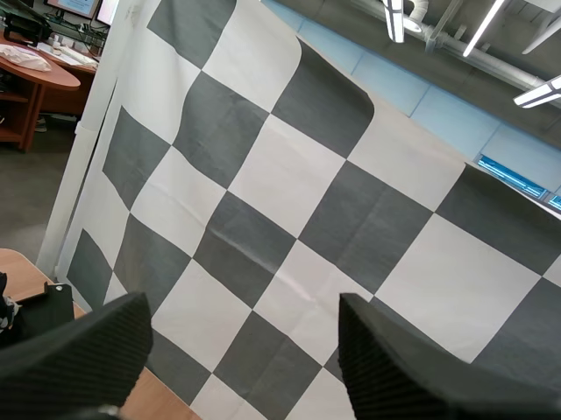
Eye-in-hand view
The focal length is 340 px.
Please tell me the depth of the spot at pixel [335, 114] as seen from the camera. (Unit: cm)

Approx. 54.5 cm

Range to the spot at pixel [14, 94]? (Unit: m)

Approx. 2.268 m

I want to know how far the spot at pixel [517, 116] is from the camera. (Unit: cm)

Approx. 458.4 cm

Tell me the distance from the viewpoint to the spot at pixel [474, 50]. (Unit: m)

Approx. 4.377 m

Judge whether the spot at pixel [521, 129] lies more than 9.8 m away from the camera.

No

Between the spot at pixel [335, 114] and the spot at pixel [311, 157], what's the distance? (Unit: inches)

Approx. 3.1 in

